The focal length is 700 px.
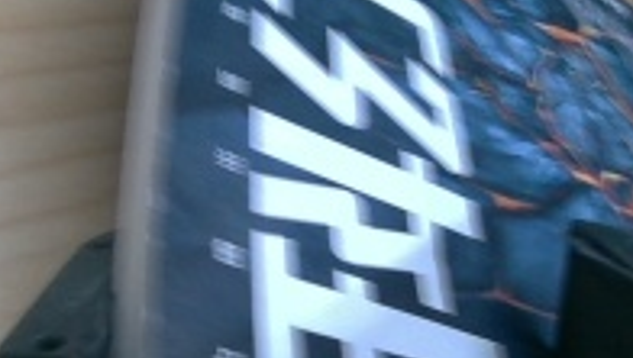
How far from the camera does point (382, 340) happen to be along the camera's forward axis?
0.076 metres

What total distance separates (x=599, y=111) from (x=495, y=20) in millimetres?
37

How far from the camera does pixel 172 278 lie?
65 mm

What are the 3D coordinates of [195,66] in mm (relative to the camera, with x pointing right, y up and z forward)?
(-14, 13, 80)

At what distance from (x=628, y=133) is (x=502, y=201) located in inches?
3.62

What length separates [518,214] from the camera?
0.107m

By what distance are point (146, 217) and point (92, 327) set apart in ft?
0.040

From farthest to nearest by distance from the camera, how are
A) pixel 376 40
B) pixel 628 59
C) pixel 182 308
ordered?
pixel 628 59
pixel 376 40
pixel 182 308

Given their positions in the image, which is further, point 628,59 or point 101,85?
point 628,59

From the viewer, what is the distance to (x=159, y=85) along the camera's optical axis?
77 millimetres

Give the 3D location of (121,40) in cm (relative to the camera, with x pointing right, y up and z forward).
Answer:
(-4.4, 3.1, 16.0)

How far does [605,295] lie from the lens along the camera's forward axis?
0.286ft

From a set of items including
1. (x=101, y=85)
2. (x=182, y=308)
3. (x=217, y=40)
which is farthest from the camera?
(x=101, y=85)

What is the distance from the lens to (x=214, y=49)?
0.273 feet

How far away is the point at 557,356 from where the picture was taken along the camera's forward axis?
96 mm

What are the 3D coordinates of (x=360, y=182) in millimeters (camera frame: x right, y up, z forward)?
(5, -1, 87)

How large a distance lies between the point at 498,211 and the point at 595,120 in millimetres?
80

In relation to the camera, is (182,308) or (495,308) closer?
(182,308)

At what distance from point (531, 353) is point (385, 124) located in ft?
0.118

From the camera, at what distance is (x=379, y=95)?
9.9cm

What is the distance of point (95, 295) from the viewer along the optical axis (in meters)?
0.074

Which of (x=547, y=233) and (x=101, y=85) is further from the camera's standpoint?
(x=101, y=85)

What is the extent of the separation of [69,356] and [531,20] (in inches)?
5.79
